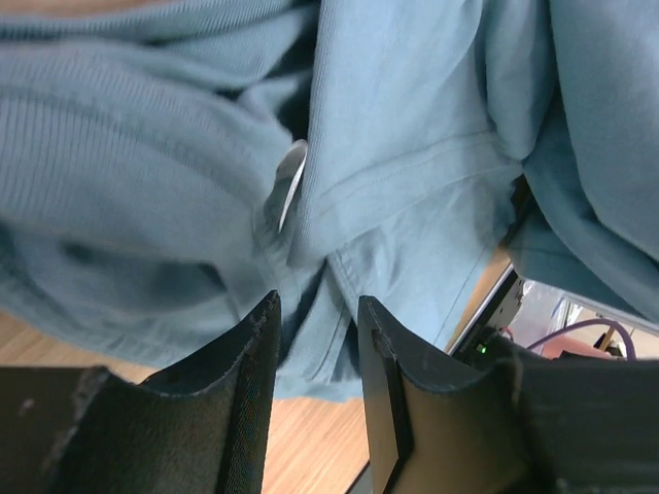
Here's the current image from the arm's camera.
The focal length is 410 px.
Q1. Range to the spot at pixel [185, 387] in cm?
A1. 6.5

Q2. Calculate the distance from the spot at pixel [411, 235] to the spot at pixel [311, 345]. In cm, please.
A2. 9.1

Q3. Depth to the spot at pixel [287, 401], please. In cm, please.
A3. 20.8

